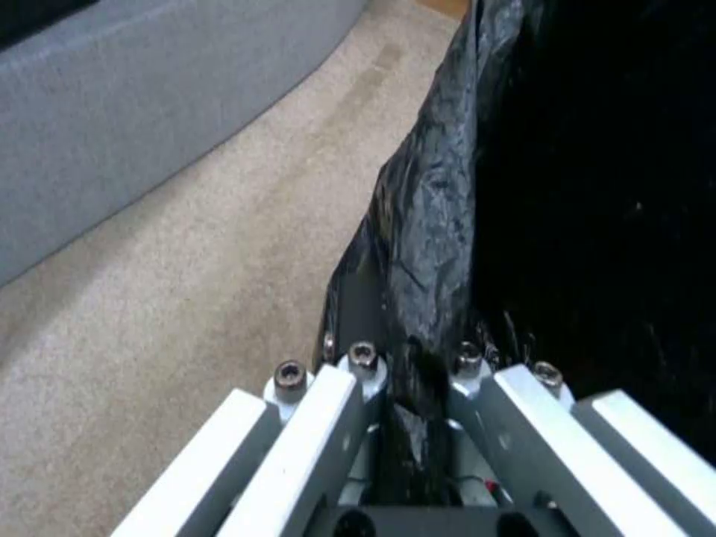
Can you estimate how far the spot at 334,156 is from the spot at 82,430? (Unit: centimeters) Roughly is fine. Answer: 43
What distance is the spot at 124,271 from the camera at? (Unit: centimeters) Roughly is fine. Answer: 44
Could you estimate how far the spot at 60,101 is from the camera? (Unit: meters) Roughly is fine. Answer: 0.37
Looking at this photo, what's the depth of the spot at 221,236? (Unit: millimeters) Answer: 490
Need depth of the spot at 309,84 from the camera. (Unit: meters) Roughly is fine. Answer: 0.68
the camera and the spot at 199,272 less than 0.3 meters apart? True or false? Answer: False
